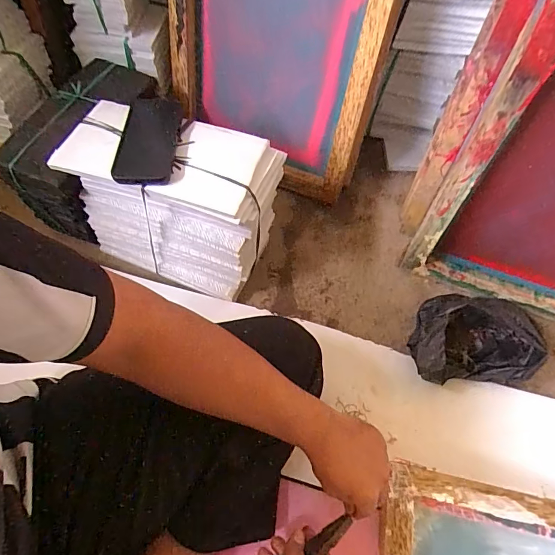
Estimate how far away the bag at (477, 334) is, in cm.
65.7
